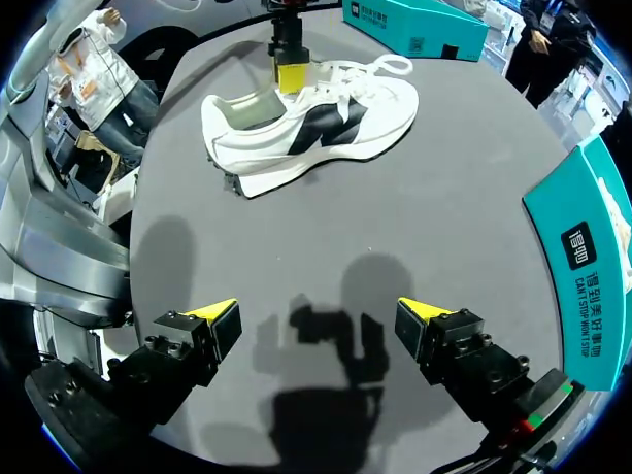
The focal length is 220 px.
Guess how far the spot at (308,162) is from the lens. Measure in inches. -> 9.9
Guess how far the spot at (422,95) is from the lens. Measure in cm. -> 29.9
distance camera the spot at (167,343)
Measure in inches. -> 2.3
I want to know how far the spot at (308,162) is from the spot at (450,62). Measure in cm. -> 50.2
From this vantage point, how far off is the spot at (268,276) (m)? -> 0.230
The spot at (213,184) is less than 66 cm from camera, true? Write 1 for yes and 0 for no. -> 1
